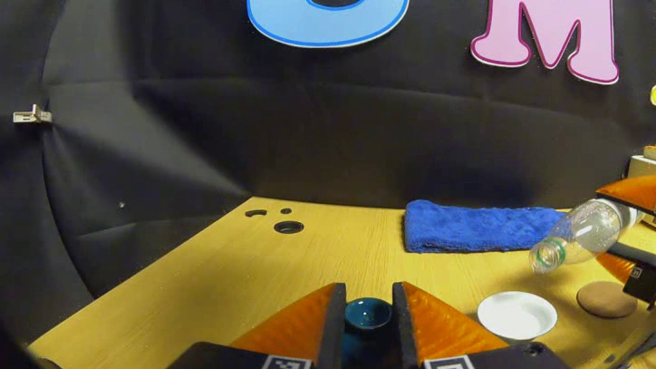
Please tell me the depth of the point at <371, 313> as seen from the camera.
12.8 cm
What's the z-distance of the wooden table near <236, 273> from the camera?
35.2 cm
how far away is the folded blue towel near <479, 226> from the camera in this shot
46.0 cm
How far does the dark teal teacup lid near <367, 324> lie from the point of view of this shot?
12.0 cm
